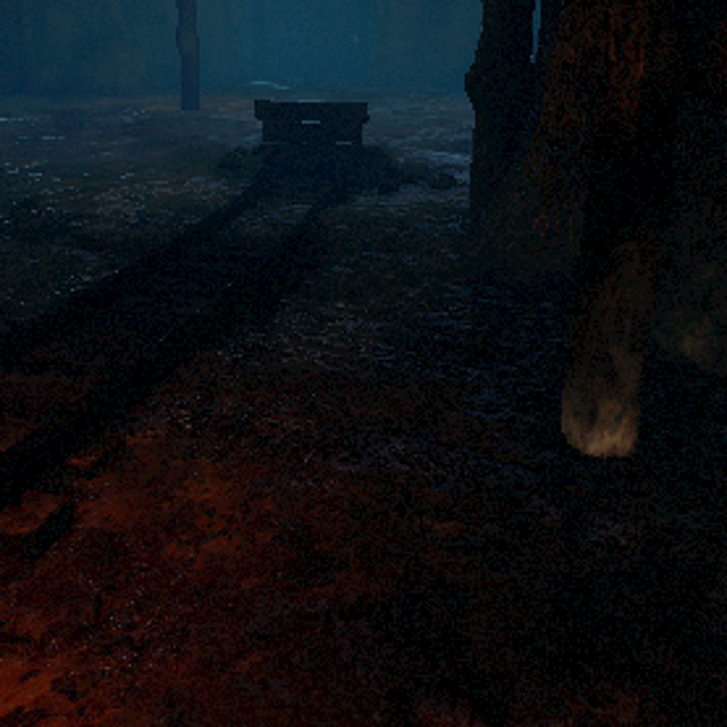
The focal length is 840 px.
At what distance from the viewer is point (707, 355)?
402cm

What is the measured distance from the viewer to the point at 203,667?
2.24 m

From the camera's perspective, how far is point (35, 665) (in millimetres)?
2223

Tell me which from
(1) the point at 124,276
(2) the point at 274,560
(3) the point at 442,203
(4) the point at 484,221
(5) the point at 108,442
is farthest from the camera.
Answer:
(3) the point at 442,203

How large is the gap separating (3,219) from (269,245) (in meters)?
2.23

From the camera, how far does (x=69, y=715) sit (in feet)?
6.85

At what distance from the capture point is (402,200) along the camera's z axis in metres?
7.66

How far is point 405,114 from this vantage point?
17.2m

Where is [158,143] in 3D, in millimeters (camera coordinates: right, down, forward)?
(-2946, -3192, 11796)

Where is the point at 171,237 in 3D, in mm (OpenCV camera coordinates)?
(-1429, -955, 6169)

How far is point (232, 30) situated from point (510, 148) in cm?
2391

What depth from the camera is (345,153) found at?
341 inches

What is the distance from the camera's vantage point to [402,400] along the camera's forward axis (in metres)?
3.48

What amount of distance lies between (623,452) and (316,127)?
6.18 m

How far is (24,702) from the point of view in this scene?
2.13m

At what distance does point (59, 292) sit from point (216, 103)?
14.3 metres

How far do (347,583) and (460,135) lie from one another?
1169cm

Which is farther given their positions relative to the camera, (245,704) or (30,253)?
(30,253)

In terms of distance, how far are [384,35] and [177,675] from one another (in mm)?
26793

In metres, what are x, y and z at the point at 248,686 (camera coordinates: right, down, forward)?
(-0.29, 0.81, 2.19)

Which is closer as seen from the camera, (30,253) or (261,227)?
(30,253)

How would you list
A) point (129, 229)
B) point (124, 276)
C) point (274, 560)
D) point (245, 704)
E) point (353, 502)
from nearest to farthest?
point (245, 704) → point (274, 560) → point (353, 502) → point (124, 276) → point (129, 229)

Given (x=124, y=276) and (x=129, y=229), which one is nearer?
(x=124, y=276)
